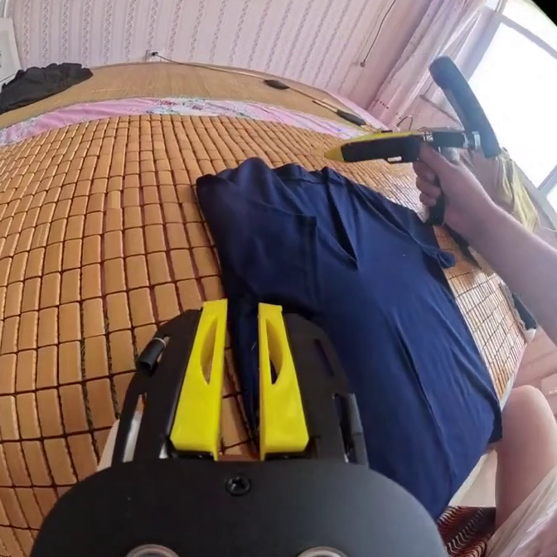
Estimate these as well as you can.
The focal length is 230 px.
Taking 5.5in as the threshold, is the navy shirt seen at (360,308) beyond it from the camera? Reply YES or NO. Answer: YES.
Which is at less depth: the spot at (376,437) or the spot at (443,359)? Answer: spot at (376,437)
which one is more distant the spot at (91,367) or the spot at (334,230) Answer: spot at (334,230)
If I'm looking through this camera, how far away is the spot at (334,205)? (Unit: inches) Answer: 16.6
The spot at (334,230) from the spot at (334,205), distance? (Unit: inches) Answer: 2.7
